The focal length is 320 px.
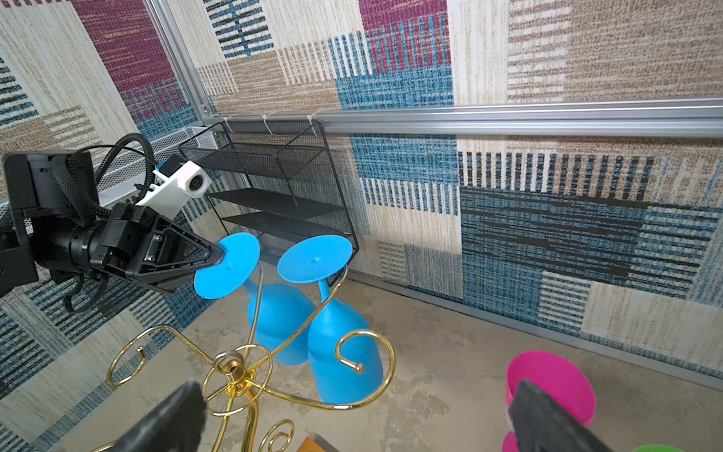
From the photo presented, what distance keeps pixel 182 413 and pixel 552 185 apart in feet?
1.725

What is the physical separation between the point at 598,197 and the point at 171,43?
0.898 metres

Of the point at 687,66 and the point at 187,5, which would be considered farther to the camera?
the point at 187,5

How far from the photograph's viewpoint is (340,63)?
544mm

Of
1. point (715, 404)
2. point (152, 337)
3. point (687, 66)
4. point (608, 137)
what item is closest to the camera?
point (687, 66)

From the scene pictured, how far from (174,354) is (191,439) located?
30.65 inches

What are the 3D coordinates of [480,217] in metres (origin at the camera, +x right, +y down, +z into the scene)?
(0.213, -0.015, 0.570)

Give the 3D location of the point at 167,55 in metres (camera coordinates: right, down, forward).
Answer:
(-0.457, -0.375, 0.737)

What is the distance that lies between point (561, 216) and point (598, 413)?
0.891 ft

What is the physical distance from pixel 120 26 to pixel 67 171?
550 mm

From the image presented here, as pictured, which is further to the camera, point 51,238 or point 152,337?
point 152,337

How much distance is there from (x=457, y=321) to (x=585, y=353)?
21.2 centimetres

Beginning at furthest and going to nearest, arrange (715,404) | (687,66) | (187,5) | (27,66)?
(187,5) > (27,66) > (715,404) > (687,66)

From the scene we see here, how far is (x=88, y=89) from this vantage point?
628 mm

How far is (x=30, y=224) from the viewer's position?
0.312 m

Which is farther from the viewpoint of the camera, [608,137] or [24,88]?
[24,88]

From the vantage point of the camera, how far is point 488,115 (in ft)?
1.377

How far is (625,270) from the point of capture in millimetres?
483

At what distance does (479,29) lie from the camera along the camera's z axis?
412mm

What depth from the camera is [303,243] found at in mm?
341

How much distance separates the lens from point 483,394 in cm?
51.7

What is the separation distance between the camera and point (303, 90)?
619 mm

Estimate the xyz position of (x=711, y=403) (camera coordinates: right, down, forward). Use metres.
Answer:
(0.486, 0.231, 0.446)
